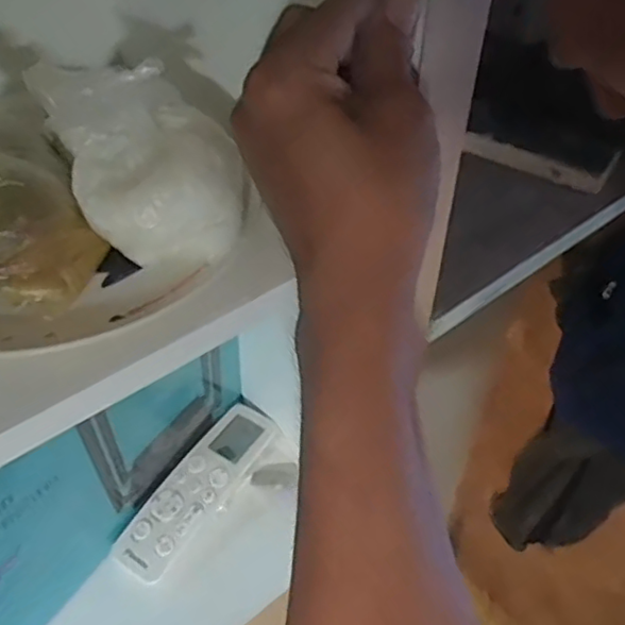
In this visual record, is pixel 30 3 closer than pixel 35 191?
No

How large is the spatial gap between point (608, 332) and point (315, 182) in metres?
0.987

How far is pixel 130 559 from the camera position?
1.701 feet

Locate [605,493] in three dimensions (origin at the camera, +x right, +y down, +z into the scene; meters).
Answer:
(0.665, 0.411, 1.497)

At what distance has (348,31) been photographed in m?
0.241

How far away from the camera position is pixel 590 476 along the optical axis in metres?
1.492

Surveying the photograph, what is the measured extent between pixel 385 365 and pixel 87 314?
14.4 cm

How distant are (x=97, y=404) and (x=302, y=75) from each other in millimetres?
164

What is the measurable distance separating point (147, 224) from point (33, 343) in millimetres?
72

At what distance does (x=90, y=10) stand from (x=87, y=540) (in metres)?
0.412

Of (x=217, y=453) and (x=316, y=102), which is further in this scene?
(x=217, y=453)

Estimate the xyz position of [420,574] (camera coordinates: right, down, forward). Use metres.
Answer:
(0.036, 0.087, 0.218)

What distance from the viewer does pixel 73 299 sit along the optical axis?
30.4 centimetres

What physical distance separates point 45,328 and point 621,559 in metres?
1.665

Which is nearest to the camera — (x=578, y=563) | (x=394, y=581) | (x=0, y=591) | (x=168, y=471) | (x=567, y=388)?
(x=394, y=581)

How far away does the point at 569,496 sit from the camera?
156.5 centimetres

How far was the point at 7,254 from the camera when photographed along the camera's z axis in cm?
30.0

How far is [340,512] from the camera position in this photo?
21.8 centimetres

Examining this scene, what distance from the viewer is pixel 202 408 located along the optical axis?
592 millimetres

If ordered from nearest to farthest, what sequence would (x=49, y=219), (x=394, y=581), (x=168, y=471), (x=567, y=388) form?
(x=394, y=581)
(x=49, y=219)
(x=168, y=471)
(x=567, y=388)

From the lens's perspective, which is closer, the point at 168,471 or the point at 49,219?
the point at 49,219

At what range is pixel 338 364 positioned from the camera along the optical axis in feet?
0.756

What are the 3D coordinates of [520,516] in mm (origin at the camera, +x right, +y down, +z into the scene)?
(539, 528, 1710)
